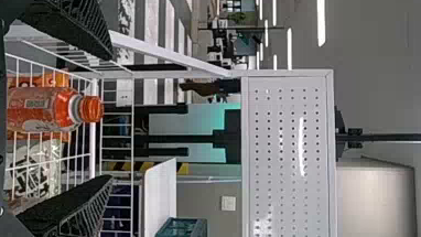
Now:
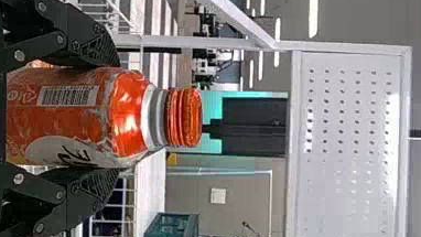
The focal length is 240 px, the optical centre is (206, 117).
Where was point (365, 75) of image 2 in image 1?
[298, 92]
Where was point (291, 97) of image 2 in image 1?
[242, 112]
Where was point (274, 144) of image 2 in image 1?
hidden
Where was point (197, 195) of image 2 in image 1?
[209, 203]
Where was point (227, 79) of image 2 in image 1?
hidden
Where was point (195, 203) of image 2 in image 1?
[207, 209]
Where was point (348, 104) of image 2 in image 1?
[286, 114]
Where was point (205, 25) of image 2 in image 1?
[219, 39]
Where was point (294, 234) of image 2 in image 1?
[248, 216]
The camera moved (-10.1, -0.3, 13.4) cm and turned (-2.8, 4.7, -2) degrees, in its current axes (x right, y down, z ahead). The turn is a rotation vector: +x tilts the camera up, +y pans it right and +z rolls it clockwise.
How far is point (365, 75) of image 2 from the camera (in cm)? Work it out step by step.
Same point in image 1: (298, 92)
Lens distortion: small
With the camera's turn undone = (298, 92) rotated by (2.8, -4.7, 2) degrees = (278, 84)
Shift in x = 278 - 365 = -87 px
Pixels from centre = 278 - 206 = 72 px
Depth = (focal length × move right - pixels from centre × move ahead) / shift = (240 × (-10.1) - 72 × 13.4) / (-87) = (-2424 - 964.8) / (-87) = -3388.8 / (-87) = 39.0 cm
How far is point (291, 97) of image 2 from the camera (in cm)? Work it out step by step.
Same point in image 1: (242, 112)
Lens distortion: small
With the camera's turn undone = (242, 112) rotated by (2.8, -4.7, 2) degrees = (222, 101)
Shift in x = 222 - 291 = -69 px
Pixels from centre = 222 - 206 = 16 px
Depth = (focal length × move right - pixels from centre × move ahead) / shift = (240 × (-10.1) - 16 × 13.4) / (-69) = (-2424 - 214.4) / (-69) = -2638.4 / (-69) = 38.2 cm
